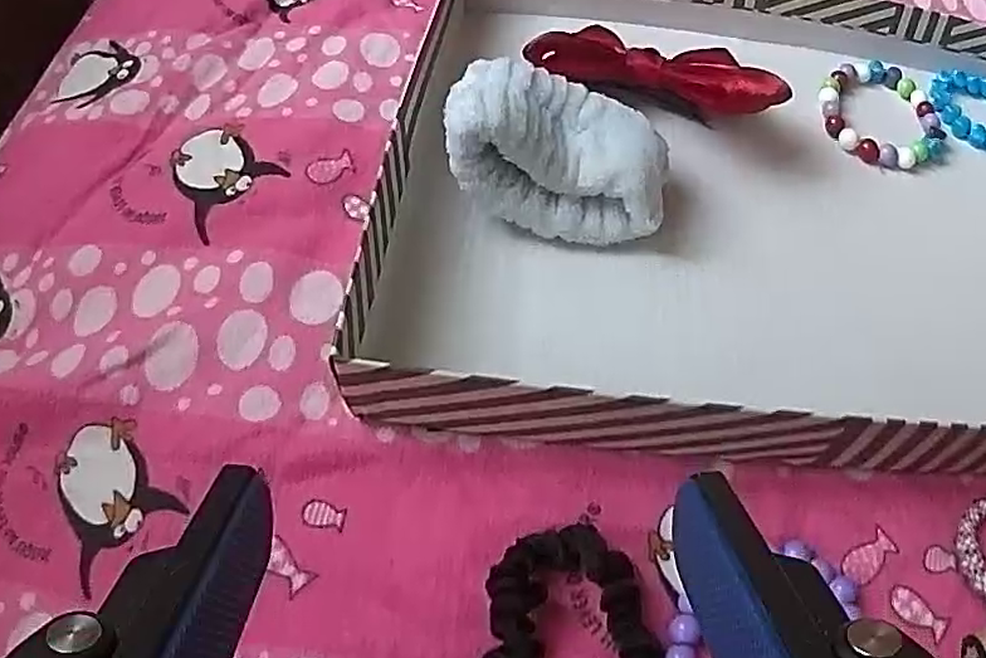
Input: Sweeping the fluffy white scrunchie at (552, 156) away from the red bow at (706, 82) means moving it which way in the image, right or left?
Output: left
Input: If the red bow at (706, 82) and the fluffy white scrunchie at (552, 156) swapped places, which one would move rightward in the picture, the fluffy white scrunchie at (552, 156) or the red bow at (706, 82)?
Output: the fluffy white scrunchie
